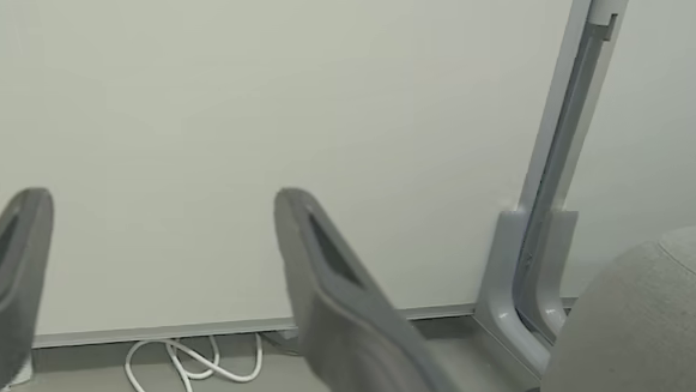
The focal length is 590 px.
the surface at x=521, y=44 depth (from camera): 79 centimeters.
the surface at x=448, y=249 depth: 90 centimeters.
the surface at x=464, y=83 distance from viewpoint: 79 centimeters.
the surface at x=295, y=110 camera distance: 71 centimeters.
